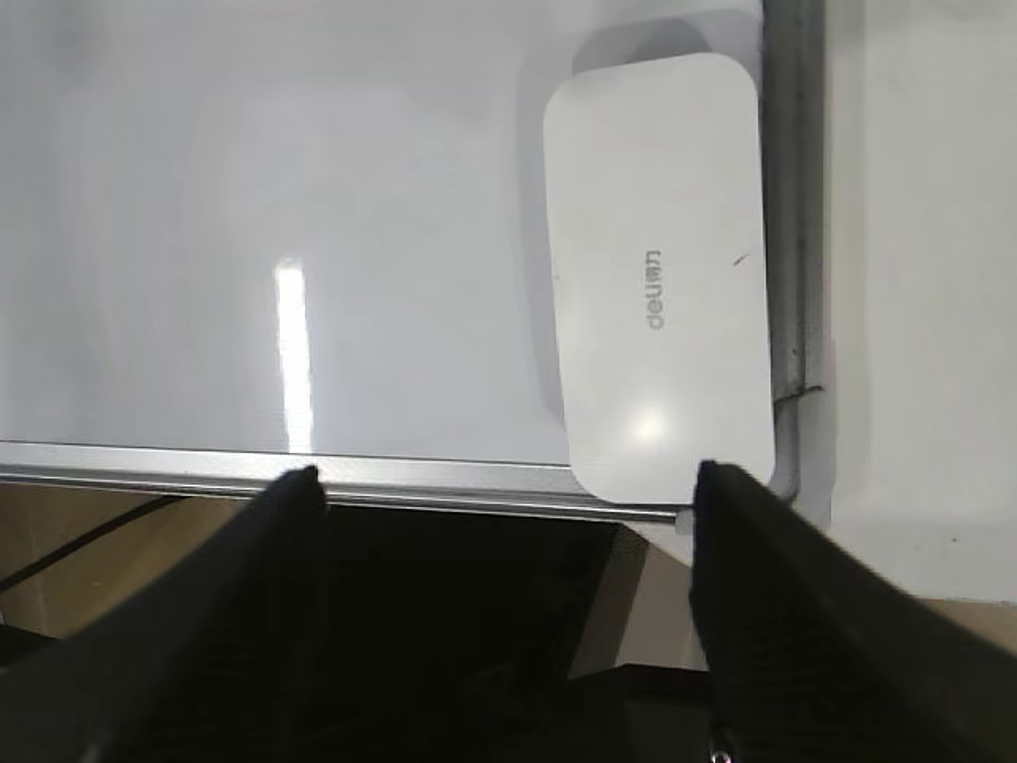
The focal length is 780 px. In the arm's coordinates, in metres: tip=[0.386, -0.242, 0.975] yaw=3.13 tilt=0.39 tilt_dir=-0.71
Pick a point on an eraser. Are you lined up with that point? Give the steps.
Eraser: at (660, 271)
Spot straight below the gripper: (618, 364)
Error right in the picture ≈ 0.011 m
Error up in the picture ≈ 0.029 m
Picture right, in the arm's axes = (cos(yaw), sin(yaw)) = (cos(3.13), sin(3.13)) = (-1.000, 0.012)
Picture up, in the arm's axes = (-sin(yaw), cos(yaw)) = (-0.012, -1.000)
Move = error right * picture right + error up * picture up = 0.011 * (-1.000, 0.012) + 0.029 * (-0.012, -1.000) = (-0.011, -0.029) m
Target = tip + move = (0.386, -0.242) + (-0.011, -0.029) = (0.375, -0.271) m
Length of the move = sqrt((-0.011)^2 + (-0.029)^2) = 0.031 m
Lined up (within 0.02 m)? 0.031 >= 0.02, so no
